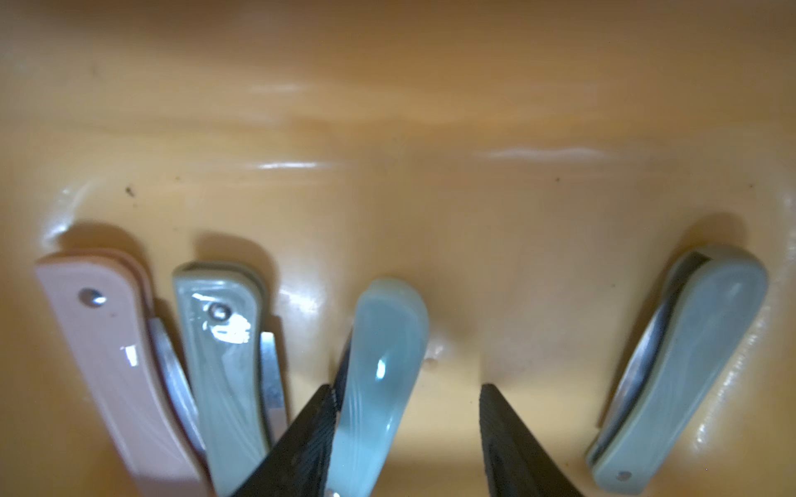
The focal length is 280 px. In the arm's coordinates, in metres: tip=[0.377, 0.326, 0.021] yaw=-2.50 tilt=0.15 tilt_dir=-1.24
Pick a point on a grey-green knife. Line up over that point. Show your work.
Grey-green knife: at (219, 379)
Spot straight below the gripper: (405, 401)
Gap right in the image ~ -0.058 m
Gap up in the image ~ 0.013 m
Image right, in the arm's axes = (cos(yaw), sin(yaw)) = (cos(-2.50), sin(-2.50)) = (-0.801, -0.598)
Image up, in the arm's axes = (-sin(yaw), cos(yaw)) = (0.598, -0.801)
Move = gap right * image right + gap up * image up = -0.058 * (-0.801, -0.598) + 0.013 * (0.598, -0.801) = (0.054, 0.024) m
Goal = tip + move = (0.377, 0.326) + (0.054, 0.024) = (0.431, 0.350) m
Length of the move = sqrt(0.054**2 + 0.024**2) = 0.059 m
Lined up to begin with (within 0.02 m)? 0.059 >= 0.02, so no
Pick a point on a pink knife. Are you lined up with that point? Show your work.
Pink knife: at (112, 366)
Spot straight below the gripper: (405, 401)
Gap right in the image ~ -0.089 m
Gap up in the image ~ 0.018 m
Image right, in the arm's axes = (cos(yaw), sin(yaw)) = (cos(-2.50), sin(-2.50)) = (-0.801, -0.598)
Image up, in the arm's axes = (-sin(yaw), cos(yaw)) = (0.598, -0.801)
Move = gap right * image right + gap up * image up = -0.089 * (-0.801, -0.598) + 0.018 * (0.598, -0.801) = (0.082, 0.039) m
Goal = tip + move = (0.377, 0.326) + (0.082, 0.039) = (0.459, 0.365) m
Length of the move = sqrt(0.082**2 + 0.039**2) = 0.091 m
Lined up (within 0.02 m)? 0.091 >= 0.02, so no
